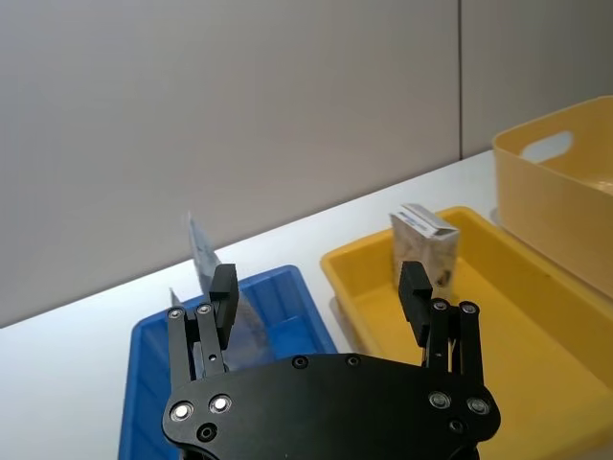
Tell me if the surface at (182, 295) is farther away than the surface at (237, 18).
Yes
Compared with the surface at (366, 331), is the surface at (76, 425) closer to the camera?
No
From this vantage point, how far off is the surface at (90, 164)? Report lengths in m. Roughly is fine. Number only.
0.44
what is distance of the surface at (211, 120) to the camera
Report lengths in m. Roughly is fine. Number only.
0.48
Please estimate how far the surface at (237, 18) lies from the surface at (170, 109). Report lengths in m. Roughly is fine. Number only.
0.13
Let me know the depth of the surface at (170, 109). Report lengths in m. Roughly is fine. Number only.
0.45
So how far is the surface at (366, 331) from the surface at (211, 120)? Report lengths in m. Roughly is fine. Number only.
0.32
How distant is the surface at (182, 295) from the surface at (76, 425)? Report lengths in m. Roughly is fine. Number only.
0.18
